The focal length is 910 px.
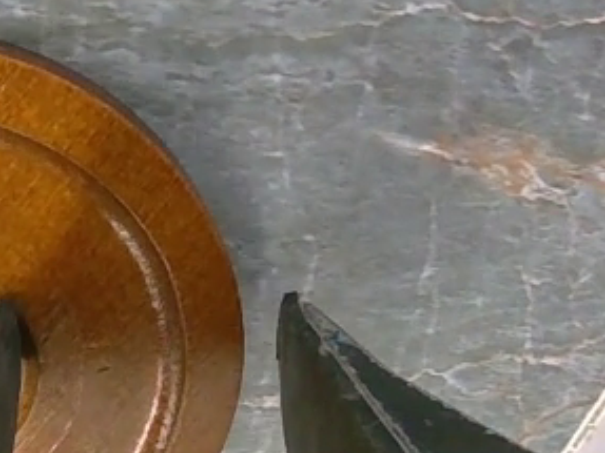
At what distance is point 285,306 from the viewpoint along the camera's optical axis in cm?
14.5

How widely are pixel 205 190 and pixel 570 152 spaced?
6.6 cm

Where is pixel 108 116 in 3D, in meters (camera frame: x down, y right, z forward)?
(-0.017, -0.030, 0.136)

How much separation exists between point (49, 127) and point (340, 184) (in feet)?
0.171

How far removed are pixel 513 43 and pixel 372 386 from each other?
7.8 centimetres

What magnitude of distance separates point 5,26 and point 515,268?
10.2 cm

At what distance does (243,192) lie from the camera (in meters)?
0.156

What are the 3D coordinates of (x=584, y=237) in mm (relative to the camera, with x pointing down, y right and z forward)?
(2, 51, 179)

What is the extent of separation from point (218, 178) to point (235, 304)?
0.84 inches

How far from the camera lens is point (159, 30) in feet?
0.465

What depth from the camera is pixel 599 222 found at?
0.179 metres

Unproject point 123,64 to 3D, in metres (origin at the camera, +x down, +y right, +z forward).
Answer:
(-0.026, -0.029, 0.142)

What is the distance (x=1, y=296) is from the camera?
0.463 feet

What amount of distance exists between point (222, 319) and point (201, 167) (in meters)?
0.026

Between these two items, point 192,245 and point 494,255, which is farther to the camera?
point 494,255

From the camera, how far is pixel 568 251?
179 millimetres

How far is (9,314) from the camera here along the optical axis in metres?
0.128

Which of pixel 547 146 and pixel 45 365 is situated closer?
pixel 45 365

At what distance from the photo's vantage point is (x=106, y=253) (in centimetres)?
14.4

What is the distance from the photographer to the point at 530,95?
165 mm
